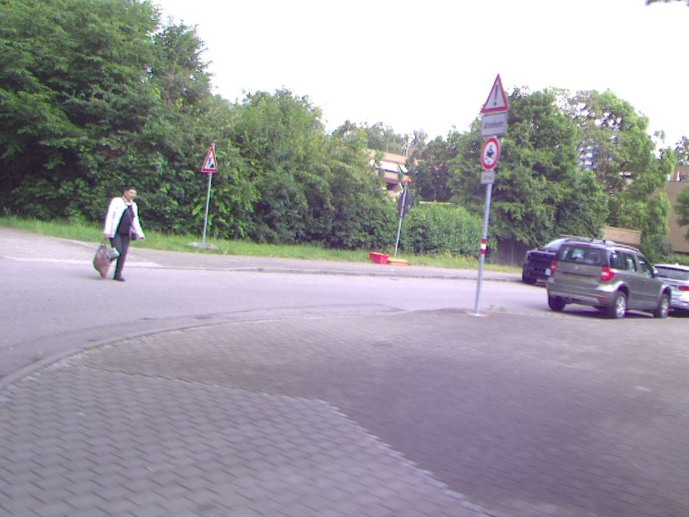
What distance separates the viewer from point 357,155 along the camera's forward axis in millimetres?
26765

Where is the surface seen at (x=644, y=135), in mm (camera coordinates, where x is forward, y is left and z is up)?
(60818, -27818, 11071)

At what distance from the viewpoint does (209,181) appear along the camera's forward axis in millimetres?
23059

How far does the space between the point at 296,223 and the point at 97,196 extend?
21.9ft

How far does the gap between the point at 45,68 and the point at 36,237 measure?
6.34 meters

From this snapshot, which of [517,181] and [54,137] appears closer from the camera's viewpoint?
[54,137]

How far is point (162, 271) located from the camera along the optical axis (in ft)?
49.5

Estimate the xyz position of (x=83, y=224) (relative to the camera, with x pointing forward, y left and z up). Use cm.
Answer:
(2234, 788, 102)

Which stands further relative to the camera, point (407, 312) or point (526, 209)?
point (526, 209)

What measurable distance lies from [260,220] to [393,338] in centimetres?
1624

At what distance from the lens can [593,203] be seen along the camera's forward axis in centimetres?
3976

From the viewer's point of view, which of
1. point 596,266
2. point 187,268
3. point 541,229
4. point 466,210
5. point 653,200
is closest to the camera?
point 596,266

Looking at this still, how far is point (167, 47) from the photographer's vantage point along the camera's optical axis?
24.2m

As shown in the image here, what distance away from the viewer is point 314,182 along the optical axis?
25.0 meters

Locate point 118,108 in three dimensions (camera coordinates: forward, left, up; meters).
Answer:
(22.51, 6.94, 4.52)

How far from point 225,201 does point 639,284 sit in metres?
13.9

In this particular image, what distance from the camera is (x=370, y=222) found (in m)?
28.9

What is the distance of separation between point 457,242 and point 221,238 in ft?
41.2

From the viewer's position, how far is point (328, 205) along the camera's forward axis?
2601 centimetres

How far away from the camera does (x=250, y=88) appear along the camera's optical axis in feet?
91.1

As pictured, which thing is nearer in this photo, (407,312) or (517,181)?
(407,312)

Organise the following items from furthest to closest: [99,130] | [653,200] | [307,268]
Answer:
[653,200] → [99,130] → [307,268]

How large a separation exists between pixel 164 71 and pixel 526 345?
18.0 metres
